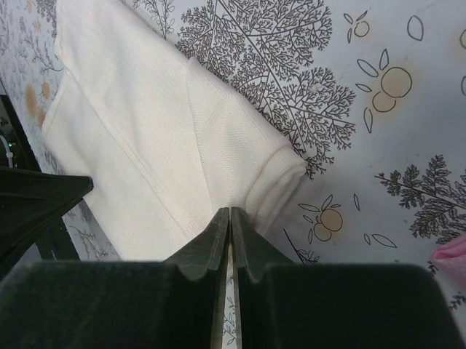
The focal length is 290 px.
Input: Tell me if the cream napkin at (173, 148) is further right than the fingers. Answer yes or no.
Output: no
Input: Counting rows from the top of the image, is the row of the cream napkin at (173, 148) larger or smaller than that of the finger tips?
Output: smaller
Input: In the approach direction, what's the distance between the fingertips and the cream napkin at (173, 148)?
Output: 0.042 metres
